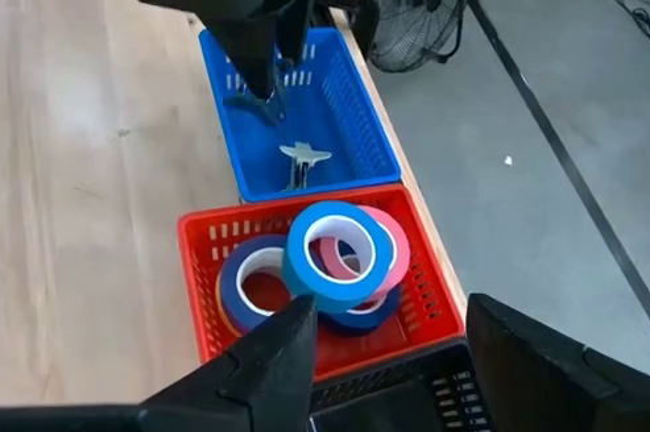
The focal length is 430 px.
What's the left-right and up-down distance between where the gripper is pointing and the black basket seen at [400, 420]? Answer: 0.017 meters to the right and 0.155 meters down, then it's aligned.
How far forward of the tool tip is the light blue roll seen at [336, 219], along the tool axis? Answer: 0.144 meters ahead.
Compute the distance from the fingertips to the pink roll seen at [397, 268]. Answer: I'd put it at 0.165 meters.
Move the end effector until it points at the red basket seen at [426, 322] — how far in each direction, sideways and vertical? Answer: 0.036 meters to the right and 0.099 meters down, then it's aligned.
Is the light blue roll seen at [336, 219] positioned to the left or right of the gripper in this frame? Answer: Left!
Checking: how far is the black basket seen at [400, 420] from my camera right now? Answer: Around 0.277 meters.
